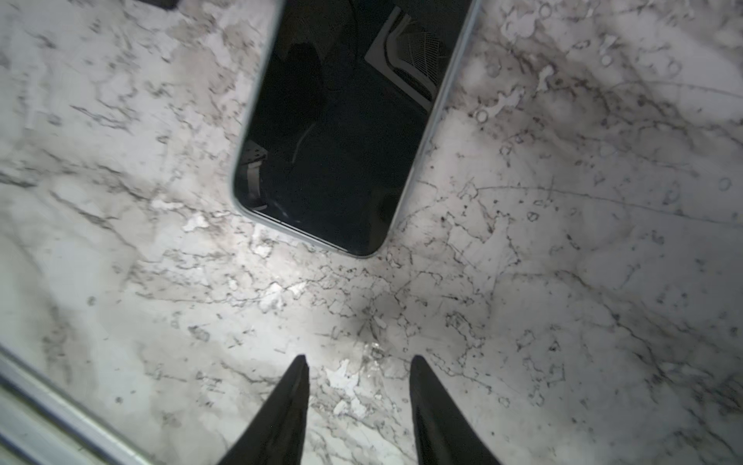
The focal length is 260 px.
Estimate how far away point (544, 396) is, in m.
0.13
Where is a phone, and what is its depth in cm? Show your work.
Pixel: (362, 60)
Edges: (260, 71), (432, 134)
Span in pixels = sqrt((432 - 260)^2 + (134 - 71)^2) = 183 px
True span ≈ 7.8 cm
Distance = focal length * true span / span in pixels = 260 * 7.8 / 183 = 11.1 cm
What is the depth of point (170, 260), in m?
0.13
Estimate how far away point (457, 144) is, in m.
0.12
